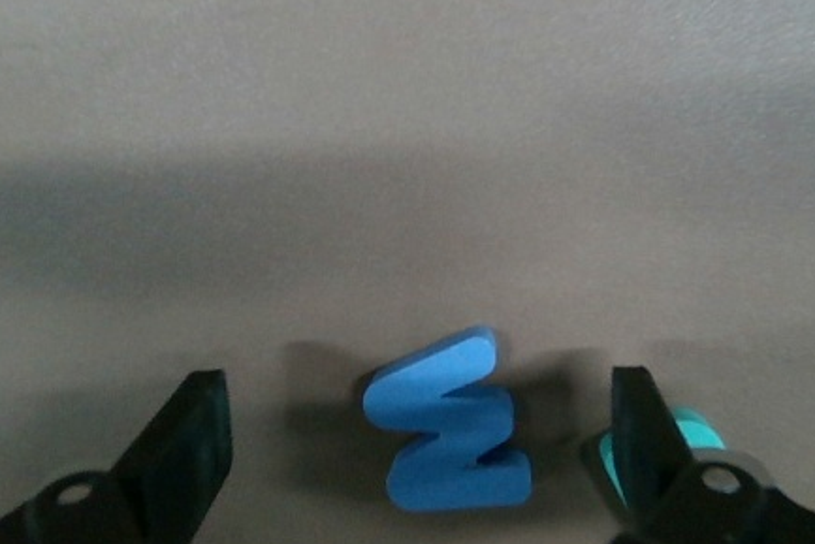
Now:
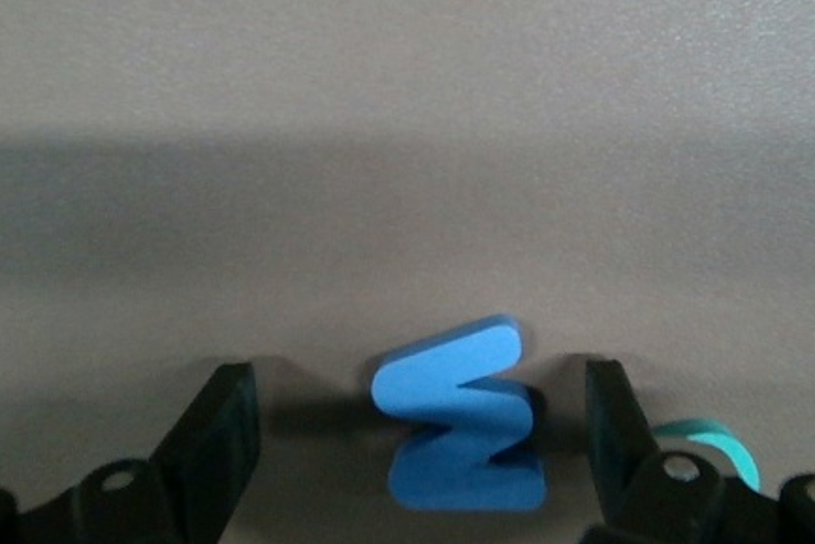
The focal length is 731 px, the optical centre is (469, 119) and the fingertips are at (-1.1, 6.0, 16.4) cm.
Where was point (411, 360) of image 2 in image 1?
[397, 374]
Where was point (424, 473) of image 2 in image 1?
[418, 477]
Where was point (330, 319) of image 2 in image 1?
[320, 320]
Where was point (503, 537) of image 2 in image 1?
[499, 530]
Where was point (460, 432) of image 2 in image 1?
[447, 437]
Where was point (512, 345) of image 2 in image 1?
[488, 355]
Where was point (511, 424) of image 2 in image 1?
[493, 427]
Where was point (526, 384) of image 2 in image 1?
[510, 386]
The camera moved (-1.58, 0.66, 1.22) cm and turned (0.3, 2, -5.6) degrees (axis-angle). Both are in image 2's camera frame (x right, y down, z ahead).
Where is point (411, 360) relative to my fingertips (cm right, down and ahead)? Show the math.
Same point in image 1: (397, 374)
Lens distortion: small
Corrected for the turn = (397, 374) rotated by (-0.3, -2, 5.6) degrees = (346, 370)
Disparity in x = 346 - 411 = -65 px
Pixels from centre = 346 - 469 = -123 px
Depth = (focal length · move right - pixels from centre · move ahead) / disparity = (731 · (-1.58) - (-123) · 1.22) / (-65) = (-1154.98 - (-150.06)) / (-65) = -1004.92 / (-65) = 15.5 cm
Right of the camera = (x - centre x) · depth / focal length = (411 - 469) · 15.5 / 731 = -1.2 cm
Down from the camera = (y - centre y) · depth / focal length = (360 - 119) · 15.5 / 731 = 5.1 cm
From the fingertips = (right, down, depth) - fingertips = (-1.2, 5.1, 15.5) - (-1.1, 6.0, 16.4) = (-0.1, -0.9, -0.9) cm
Is that point where the fingertips would close? yes
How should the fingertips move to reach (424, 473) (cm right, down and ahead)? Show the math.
Same point in image 1: (418, 477)
Lens distortion: small
Corrected for the turn = (418, 477) rotated by (-0.3, -2, 5.6) degrees = (357, 475)
Disparity in x = 357 - 424 = -67 px
Pixels from centre = 357 - 469 = -112 px
Depth = (focal length · move right - pixels from centre · move ahead) / disparity = (731 · (-1.58) - (-112) · 1.22) / (-67) = (-1154.98 - (-136.64)) / (-67) = -1018.34 / (-67) = 15.2 cm
Right of the camera = (x - centre x) · depth / focal length = (424 - 469) · 15.2 / 731 = -0.9 cm
Down from the camera = (y - centre y) · depth / focal length = (473 - 119) · 15.2 / 731 = 7.4 cm
From the fingertips = (right, down, depth) - fingertips = (-0.9, 7.4, 15.2) - (-1.1, 6.0, 16.4) = (0.2, 1.4, -1.2) cm
Is that point where the fingertips would close? maybe
